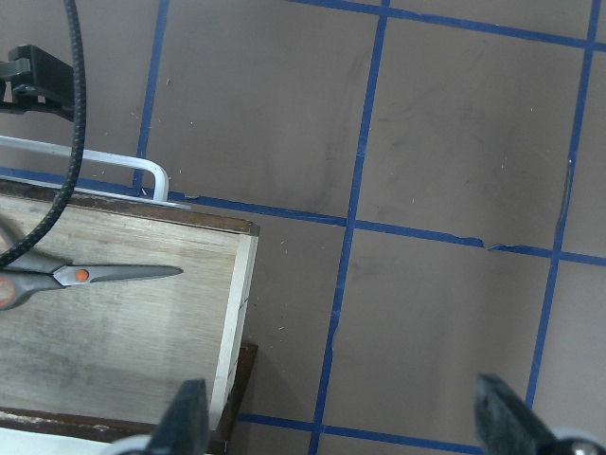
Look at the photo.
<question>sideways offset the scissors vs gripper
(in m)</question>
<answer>left: 0.239m</answer>
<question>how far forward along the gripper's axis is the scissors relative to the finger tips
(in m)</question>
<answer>roughly 0.203m</answer>
